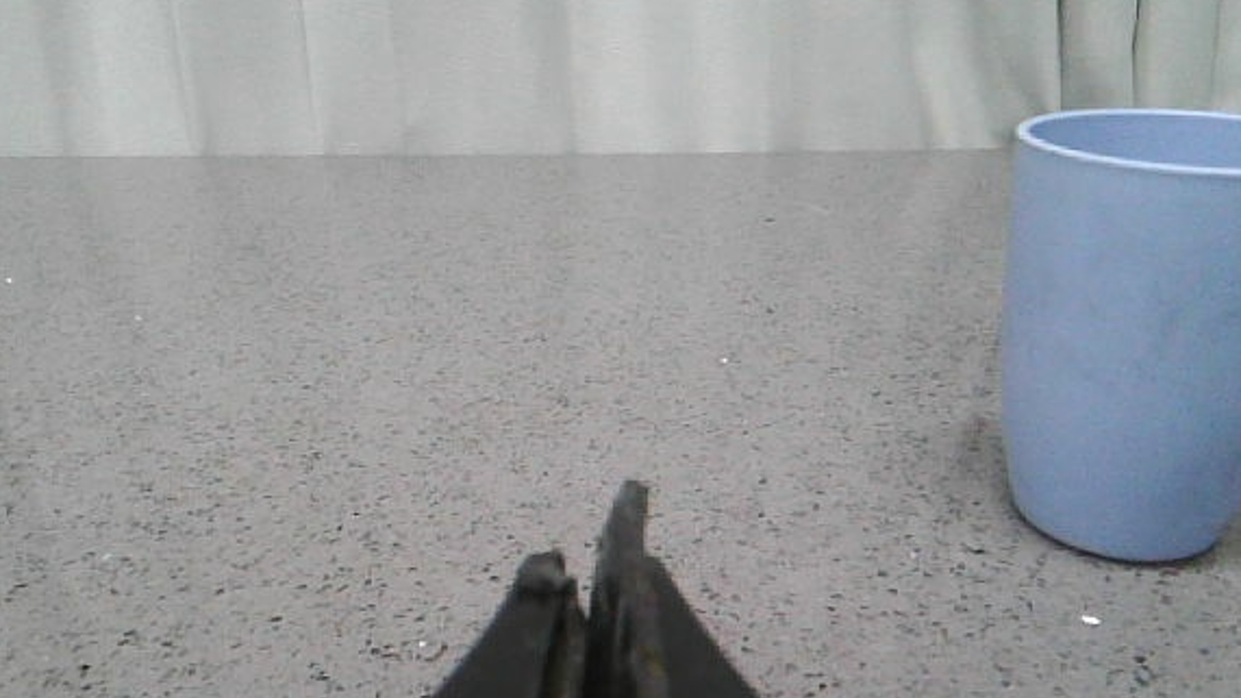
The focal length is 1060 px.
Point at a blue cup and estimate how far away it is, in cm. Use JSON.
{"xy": [1150, 294], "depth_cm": 24.2}
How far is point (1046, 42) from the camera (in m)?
0.72
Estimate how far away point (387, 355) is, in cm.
42.2
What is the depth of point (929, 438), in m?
0.35
